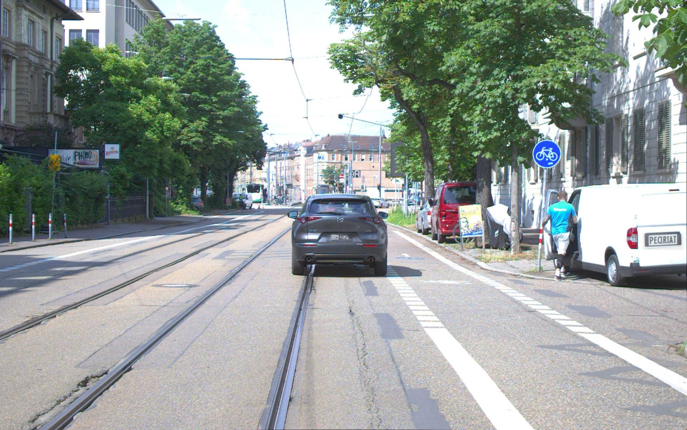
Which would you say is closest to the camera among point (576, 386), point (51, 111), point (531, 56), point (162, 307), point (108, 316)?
point (576, 386)

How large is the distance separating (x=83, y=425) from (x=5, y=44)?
5757 cm

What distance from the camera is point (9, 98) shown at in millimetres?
63376

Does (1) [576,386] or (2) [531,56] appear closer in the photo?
(1) [576,386]

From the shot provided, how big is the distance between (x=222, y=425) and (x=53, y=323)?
670 cm

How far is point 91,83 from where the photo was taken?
241 ft

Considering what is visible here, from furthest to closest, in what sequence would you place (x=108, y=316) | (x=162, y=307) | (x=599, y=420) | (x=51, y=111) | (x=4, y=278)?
(x=51, y=111), (x=4, y=278), (x=162, y=307), (x=108, y=316), (x=599, y=420)

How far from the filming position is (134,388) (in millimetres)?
9632

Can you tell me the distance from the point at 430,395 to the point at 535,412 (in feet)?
2.92

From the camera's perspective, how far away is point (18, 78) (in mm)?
66659

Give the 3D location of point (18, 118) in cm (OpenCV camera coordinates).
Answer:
(-1748, -498, 6639)

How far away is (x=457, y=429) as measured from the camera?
792cm

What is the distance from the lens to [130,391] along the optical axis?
31.1ft

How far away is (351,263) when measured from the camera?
74.6 ft

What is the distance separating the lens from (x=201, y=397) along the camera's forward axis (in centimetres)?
912

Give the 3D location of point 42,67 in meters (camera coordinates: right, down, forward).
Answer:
(-16.96, -8.07, 69.58)

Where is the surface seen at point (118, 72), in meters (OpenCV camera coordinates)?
(-12.71, -7.81, 70.05)

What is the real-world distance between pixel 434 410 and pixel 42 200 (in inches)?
1594

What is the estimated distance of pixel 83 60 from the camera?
7038 centimetres

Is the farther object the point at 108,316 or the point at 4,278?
the point at 4,278

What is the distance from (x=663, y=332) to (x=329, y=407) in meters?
6.87

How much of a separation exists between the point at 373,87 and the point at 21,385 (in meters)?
46.1

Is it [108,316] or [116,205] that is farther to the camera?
[116,205]
